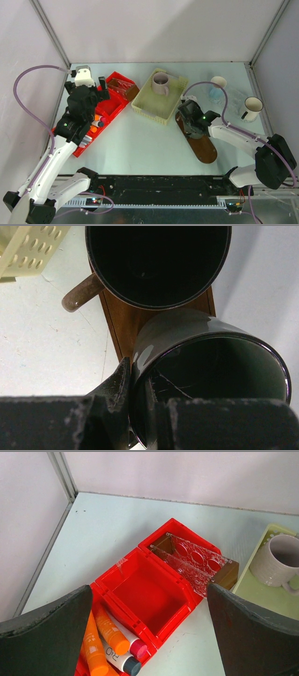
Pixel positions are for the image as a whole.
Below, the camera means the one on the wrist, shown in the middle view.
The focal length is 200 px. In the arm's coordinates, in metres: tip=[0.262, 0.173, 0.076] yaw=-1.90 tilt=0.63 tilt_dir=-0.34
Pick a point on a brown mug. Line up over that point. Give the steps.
Brown mug: pixel (158, 263)
Where the gripper would land: (137, 345)
Error right in the picture ≈ 0.017 m
Error up in the picture ≈ 0.073 m
Picture right, in the arm's axes = (cos(yaw), sin(yaw)) = (cos(-1.90), sin(-1.90)) = (-0.323, -0.946)
Picture up, in the arm's axes = (-sin(yaw), cos(yaw)) = (0.946, -0.323)
Move = error right · picture right + error up · picture up = 0.017 · (-0.323, -0.946) + 0.073 · (0.946, -0.323) = (0.064, -0.040) m
Target = tip + move = (0.262, 0.173) + (0.064, -0.040) = (0.326, 0.133) m
Length of the move = √(0.064² + (-0.040)²) = 0.075 m
Already lined up (within 0.02 m)? 0.075 ≥ 0.02, so no
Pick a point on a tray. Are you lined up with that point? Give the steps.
Tray: pixel (124, 326)
Where the gripper would land: (137, 345)
Error right in the picture ≈ -0.012 m
Error up in the picture ≈ 0.018 m
Picture right, in the arm's axes = (cos(yaw), sin(yaw)) = (cos(-1.90), sin(-1.90)) = (-0.323, -0.946)
Picture up, in the arm's axes = (-sin(yaw), cos(yaw)) = (0.946, -0.323)
Move = error right · picture right + error up · picture up = -0.012 · (-0.323, -0.946) + 0.018 · (0.946, -0.323) = (0.021, 0.006) m
Target = tip + move = (0.262, 0.173) + (0.021, 0.006) = (0.283, 0.179) m
Length of the move = √(0.021² + 0.006²) = 0.022 m
Lined up (within 0.02 m)? 0.022 ≥ 0.02, so no
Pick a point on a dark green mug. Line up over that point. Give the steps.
Dark green mug: pixel (218, 361)
Where the gripper would land: (137, 345)
Error right in the picture ≈ 0.072 m
Error up in the picture ≈ -0.010 m
Picture right, in the arm's axes = (cos(yaw), sin(yaw)) = (cos(-1.90), sin(-1.90)) = (-0.323, -0.946)
Picture up, in the arm's axes = (-sin(yaw), cos(yaw)) = (0.946, -0.323)
Move = error right · picture right + error up · picture up = 0.072 · (-0.323, -0.946) + (-0.010) · (0.946, -0.323) = (-0.033, -0.065) m
Target = tip + move = (0.262, 0.173) + (-0.033, -0.065) = (0.229, 0.108) m
Length of the move = √((-0.033)² + (-0.065)²) = 0.073 m
Already lined up (within 0.02 m)? 0.073 ≥ 0.02, so no
